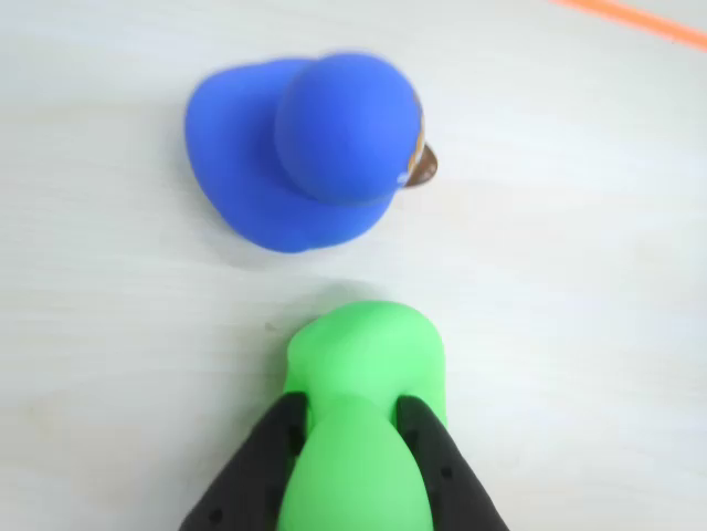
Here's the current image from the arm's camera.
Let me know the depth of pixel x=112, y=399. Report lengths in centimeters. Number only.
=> 11.5
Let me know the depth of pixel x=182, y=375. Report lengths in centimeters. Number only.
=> 12.0
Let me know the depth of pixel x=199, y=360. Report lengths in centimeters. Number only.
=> 12.1
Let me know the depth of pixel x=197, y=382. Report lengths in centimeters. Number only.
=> 12.0
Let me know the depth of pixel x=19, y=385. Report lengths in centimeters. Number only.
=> 11.2
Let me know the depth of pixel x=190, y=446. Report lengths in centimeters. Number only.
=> 11.7
